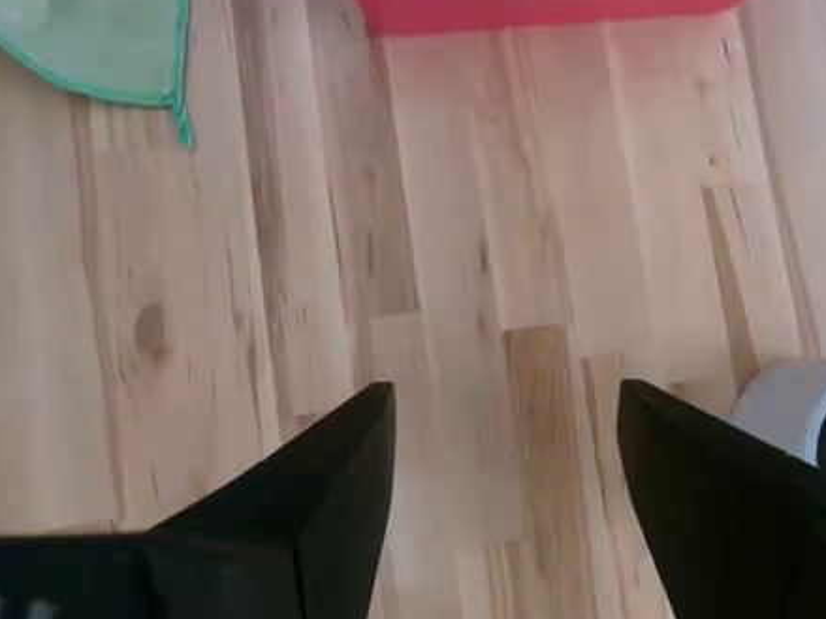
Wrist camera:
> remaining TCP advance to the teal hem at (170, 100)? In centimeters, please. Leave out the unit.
27.6
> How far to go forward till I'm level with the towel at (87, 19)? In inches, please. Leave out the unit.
11.5
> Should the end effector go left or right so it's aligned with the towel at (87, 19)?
left
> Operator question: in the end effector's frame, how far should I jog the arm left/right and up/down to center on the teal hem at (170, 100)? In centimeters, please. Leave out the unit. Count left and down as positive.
(17.8, -4.2)
